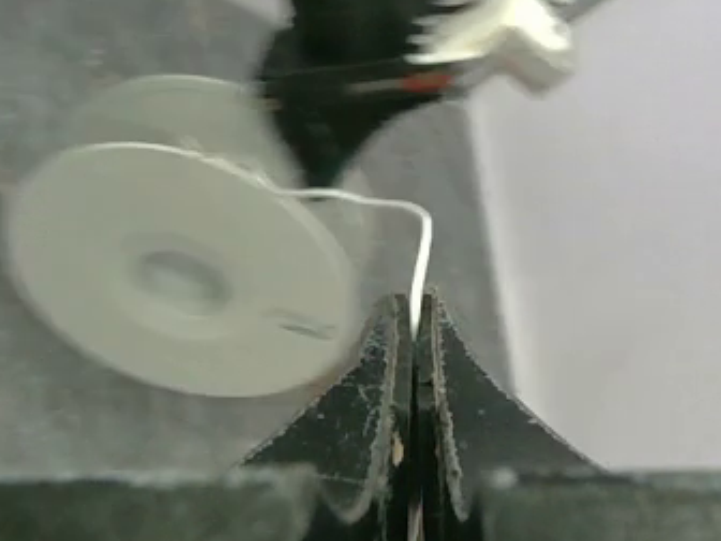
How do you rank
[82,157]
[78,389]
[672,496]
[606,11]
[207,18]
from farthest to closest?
[606,11], [207,18], [78,389], [82,157], [672,496]

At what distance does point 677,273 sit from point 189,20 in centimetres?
53.0

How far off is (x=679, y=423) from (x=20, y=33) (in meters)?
0.67

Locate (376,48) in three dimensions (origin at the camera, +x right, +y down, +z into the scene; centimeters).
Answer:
(0.8, -10.7, 39.8)

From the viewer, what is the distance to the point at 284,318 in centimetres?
48.5

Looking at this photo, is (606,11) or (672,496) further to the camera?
(606,11)

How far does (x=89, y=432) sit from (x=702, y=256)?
568mm

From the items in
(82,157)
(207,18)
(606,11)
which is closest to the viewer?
(82,157)

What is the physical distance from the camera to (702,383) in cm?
77.1

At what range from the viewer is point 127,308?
0.49 meters

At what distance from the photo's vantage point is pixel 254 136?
0.47m

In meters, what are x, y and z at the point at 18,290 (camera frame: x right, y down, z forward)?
(-0.230, 0.013, 0.585)

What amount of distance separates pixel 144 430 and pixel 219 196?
0.25m

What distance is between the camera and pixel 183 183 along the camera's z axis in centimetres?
42.3

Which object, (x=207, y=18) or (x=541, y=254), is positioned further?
(x=541, y=254)

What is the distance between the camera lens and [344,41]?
396mm

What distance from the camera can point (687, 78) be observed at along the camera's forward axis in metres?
0.84

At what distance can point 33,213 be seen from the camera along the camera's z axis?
1.482 feet

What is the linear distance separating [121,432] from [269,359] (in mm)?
149

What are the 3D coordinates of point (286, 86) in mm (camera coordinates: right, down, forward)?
(-36, -90, 408)

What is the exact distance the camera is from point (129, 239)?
17.99 inches

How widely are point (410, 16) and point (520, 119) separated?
25.06 inches

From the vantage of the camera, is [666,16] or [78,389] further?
[666,16]
